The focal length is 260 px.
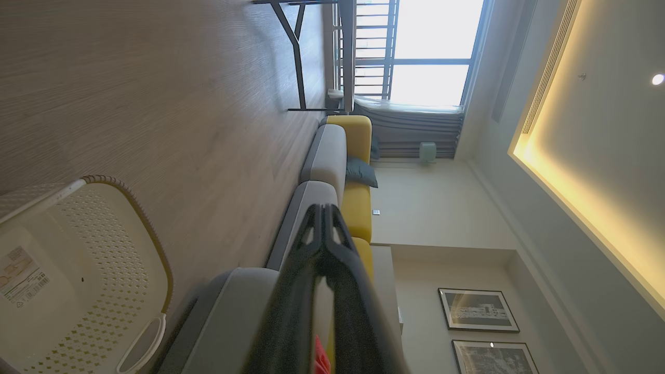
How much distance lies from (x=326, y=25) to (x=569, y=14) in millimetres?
2273

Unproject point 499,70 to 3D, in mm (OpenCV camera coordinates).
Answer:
(1949, -1253, 2870)

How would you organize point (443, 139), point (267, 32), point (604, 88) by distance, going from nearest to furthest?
point (267, 32)
point (604, 88)
point (443, 139)

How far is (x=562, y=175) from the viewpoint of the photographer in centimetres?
204.1

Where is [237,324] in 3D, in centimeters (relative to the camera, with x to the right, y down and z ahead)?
(-24.0, 37.7, 64.7)

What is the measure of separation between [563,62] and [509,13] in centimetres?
92.4

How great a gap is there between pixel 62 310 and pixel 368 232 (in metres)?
2.064

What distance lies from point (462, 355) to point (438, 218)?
1283mm

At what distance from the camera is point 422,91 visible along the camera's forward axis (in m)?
3.467

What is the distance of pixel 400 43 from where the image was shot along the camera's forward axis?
3157 mm

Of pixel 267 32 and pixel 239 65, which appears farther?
pixel 267 32

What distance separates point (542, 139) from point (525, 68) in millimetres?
777

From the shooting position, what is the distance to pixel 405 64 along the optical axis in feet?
10.841

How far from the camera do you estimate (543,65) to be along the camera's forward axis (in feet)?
6.925

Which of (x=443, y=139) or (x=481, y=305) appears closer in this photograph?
(x=481, y=305)

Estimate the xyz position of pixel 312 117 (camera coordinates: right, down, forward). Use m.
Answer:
(-0.177, -0.615, 2.532)

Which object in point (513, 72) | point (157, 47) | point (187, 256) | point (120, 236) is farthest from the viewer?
point (513, 72)

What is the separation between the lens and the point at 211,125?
0.872 metres

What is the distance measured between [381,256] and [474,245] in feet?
2.978

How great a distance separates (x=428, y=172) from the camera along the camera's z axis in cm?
350.9

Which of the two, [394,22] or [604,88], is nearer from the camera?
[604,88]

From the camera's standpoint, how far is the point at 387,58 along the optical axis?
327.8 centimetres

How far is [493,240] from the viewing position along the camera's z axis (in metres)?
2.438
